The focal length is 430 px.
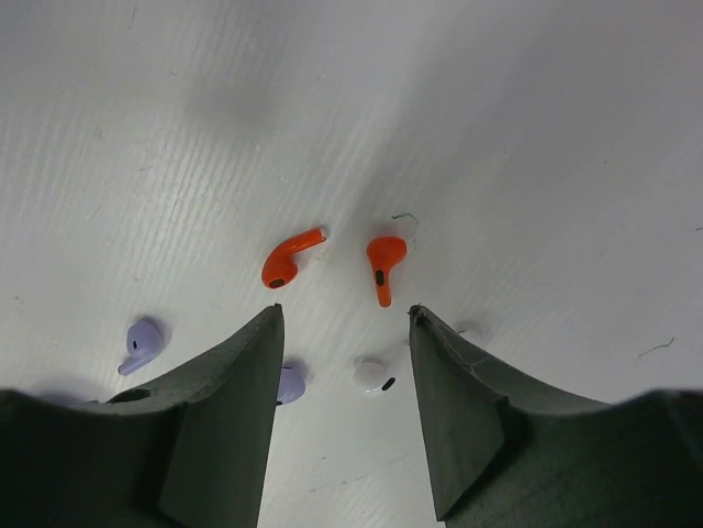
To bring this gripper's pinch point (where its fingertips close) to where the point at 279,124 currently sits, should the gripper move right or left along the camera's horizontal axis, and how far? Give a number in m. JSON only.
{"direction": "left", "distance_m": 0.026}

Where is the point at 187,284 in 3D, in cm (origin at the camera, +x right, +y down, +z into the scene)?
(-7.2, 0.8, 18.8)

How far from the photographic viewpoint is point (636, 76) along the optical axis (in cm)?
15.5

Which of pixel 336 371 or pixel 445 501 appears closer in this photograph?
pixel 445 501

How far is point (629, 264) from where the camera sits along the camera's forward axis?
18.3cm

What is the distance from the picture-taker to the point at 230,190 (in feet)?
0.566

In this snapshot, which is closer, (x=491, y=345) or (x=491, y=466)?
(x=491, y=466)

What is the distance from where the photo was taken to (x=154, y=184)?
0.172 meters

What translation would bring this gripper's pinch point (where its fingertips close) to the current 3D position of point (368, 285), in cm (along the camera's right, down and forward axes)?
(0.9, -0.8, 3.8)

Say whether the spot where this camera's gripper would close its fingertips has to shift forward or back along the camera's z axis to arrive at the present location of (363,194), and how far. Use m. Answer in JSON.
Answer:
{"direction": "forward", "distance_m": 0.023}

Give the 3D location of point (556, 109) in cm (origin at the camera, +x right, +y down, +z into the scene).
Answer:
(7.7, -5.8, 16.0)

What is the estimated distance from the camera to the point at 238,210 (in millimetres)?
175

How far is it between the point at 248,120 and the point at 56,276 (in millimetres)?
112

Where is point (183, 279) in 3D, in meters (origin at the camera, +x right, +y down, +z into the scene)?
(-0.073, 0.006, 0.188)

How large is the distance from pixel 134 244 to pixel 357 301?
0.324ft

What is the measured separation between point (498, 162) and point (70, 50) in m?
0.164

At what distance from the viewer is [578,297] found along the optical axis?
189 mm

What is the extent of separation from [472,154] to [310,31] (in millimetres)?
75

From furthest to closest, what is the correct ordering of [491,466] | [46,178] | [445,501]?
[46,178], [445,501], [491,466]

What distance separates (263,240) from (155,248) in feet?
0.153

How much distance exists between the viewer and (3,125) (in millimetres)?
164

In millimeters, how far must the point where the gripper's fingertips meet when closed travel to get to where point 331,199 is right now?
50

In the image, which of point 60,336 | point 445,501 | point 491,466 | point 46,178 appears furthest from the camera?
point 60,336

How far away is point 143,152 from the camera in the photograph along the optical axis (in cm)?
16.7

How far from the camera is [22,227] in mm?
179

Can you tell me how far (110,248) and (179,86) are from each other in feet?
0.246
